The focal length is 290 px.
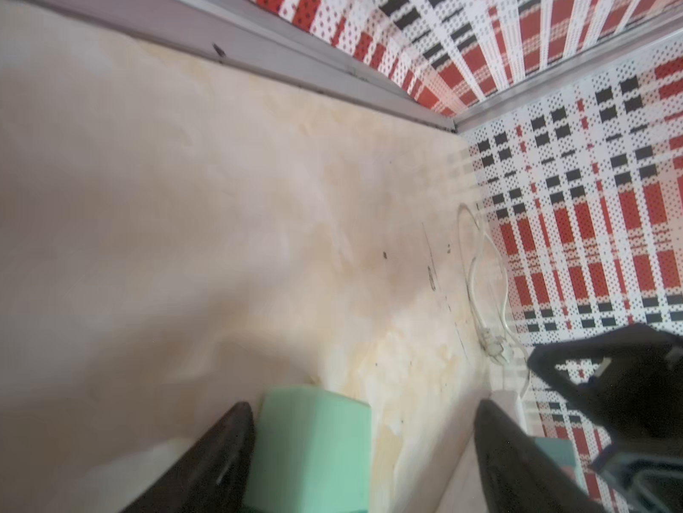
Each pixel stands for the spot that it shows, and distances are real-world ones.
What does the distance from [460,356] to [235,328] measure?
242 millimetres

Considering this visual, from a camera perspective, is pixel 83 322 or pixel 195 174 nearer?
pixel 83 322

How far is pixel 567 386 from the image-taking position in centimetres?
15.5

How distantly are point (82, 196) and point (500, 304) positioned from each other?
548 millimetres

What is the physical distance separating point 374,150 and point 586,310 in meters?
0.616

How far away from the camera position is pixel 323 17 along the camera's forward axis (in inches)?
8.63

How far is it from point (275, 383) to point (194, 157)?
0.271 ft

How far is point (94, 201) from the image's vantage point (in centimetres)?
8.2

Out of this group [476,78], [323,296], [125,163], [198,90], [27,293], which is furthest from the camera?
[476,78]

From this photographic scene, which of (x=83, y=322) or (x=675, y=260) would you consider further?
(x=675, y=260)

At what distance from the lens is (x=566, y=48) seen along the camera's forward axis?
1.379ft

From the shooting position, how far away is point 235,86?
129 millimetres

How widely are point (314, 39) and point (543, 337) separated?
700mm

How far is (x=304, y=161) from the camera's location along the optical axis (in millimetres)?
154

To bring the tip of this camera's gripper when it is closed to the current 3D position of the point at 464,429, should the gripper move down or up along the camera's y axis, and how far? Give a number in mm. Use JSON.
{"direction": "down", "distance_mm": 94}

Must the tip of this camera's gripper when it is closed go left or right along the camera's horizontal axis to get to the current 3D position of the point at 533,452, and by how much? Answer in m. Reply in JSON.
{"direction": "right", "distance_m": 0.040}

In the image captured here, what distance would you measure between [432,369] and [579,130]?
547 mm

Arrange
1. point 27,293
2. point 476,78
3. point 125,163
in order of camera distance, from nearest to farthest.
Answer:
1. point 27,293
2. point 125,163
3. point 476,78

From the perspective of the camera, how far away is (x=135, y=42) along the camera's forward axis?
10.0 centimetres

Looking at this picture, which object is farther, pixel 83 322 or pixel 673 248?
pixel 673 248

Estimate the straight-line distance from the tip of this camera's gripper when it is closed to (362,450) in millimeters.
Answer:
14

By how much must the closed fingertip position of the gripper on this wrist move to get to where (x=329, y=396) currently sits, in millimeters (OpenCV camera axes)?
(-11, -7, 2)

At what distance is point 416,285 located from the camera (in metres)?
0.232

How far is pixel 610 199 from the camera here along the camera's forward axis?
492 millimetres

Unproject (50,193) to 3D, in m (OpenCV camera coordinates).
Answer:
(-0.070, -0.014, 0.076)

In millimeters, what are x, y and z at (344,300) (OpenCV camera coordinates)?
(2, 22, 155)

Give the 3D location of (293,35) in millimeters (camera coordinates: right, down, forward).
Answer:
(-32, -138, 195)
